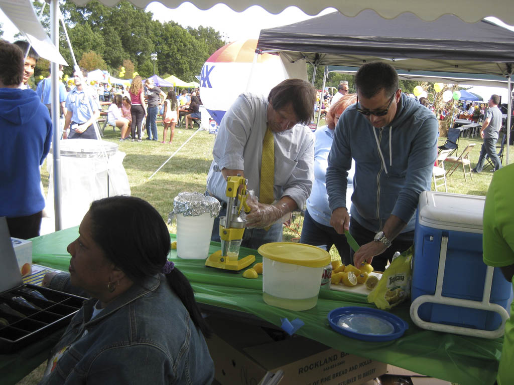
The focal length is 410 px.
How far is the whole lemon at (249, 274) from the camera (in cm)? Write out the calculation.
Edges: (242, 274), (258, 274)
Real size ~ 6.9 cm
Size in pixels = 258 - 242 = 16 px
Depth = focal length * real size / size in pixels = 410 * 6.9 / 16 = 176.8 cm
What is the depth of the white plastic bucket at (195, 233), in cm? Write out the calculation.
Edges: (195, 216), (195, 259)
Real size ~ 20.8 cm
Size in pixels = 259 - 216 = 43 px
Depth = focal length * real size / size in pixels = 410 * 20.8 / 43 = 198.3 cm
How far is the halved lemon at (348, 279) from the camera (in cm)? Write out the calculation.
Edges: (341, 280), (357, 280)
Real size ~ 7.1 cm
Size in pixels = 357 - 341 = 16 px
Depth = focal length * real size / size in pixels = 410 * 7.1 / 16 = 181.9 cm
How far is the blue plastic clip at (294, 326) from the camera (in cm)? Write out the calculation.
Edges: (281, 324), (304, 324)
Real size ~ 7.9 cm
Size in pixels = 304 - 281 = 23 px
Depth = focal length * real size / size in pixels = 410 * 7.9 / 23 = 140.8 cm
